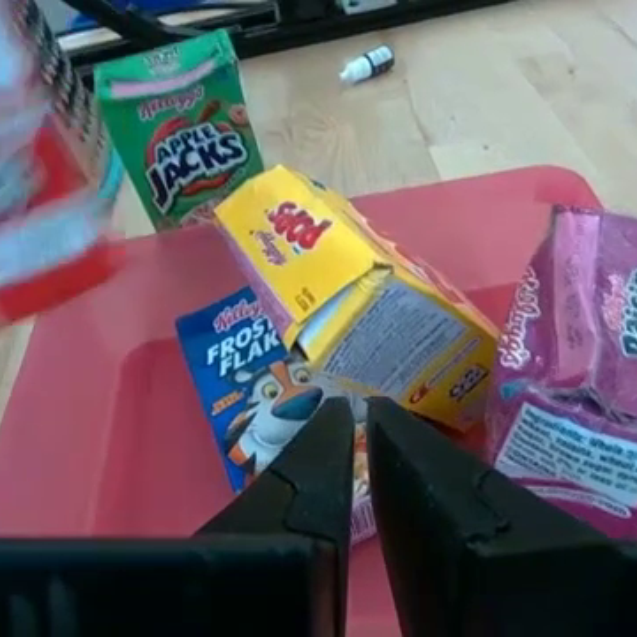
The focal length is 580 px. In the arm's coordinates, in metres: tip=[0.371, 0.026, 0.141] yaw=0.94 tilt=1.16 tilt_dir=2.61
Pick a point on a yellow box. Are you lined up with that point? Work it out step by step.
Yellow box: pixel (384, 326)
Where the gripper would land if lowered vertically: below the image
Offset right in the image ≈ 0.009 m
Offset up in the image ≈ 0.057 m
Image right, in the arm's axes = (cos(yaw), sin(yaw)) = (cos(0.94), sin(0.94)) = (0.590, 0.808)
Image up, in the arm's axes = (-sin(yaw), cos(yaw)) = (-0.808, 0.590)
Move = offset right × image right + offset up × image up = 0.009 × (0.590, 0.808) + 0.057 × (-0.808, 0.590) = (-0.041, 0.041) m
Goal = tip + move = (0.371, 0.026) + (-0.041, 0.041) = (0.330, 0.067) m
Distance to move = √((-0.041)² + 0.041²) = 0.058 m
Lined up (within 0.02 m)? 0.058 ≥ 0.02, so no
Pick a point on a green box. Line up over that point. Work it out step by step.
Green box: pixel (167, 89)
Where the gripper would land if lowered vertically: below the image
Offset right in the image ≈ -0.081 m
Offset up in the image ≈ 0.218 m
Image right, in the arm's axes = (cos(yaw), sin(yaw)) = (cos(0.94), sin(0.94)) = (0.590, 0.808)
Image up, in the arm's axes = (-sin(yaw), cos(yaw)) = (-0.808, 0.590)
Move = offset right × image right + offset up × image up = -0.081 × (0.590, 0.808) + 0.218 × (-0.808, 0.590) = (-0.224, 0.063) m
Goal = tip + move = (0.371, 0.026) + (-0.224, 0.063) = (0.147, 0.089) m
Distance to move = √((-0.224)² + 0.063²) = 0.233 m
Lined up before the move (within 0.02 m)? 0.233 ≥ 0.02, so no
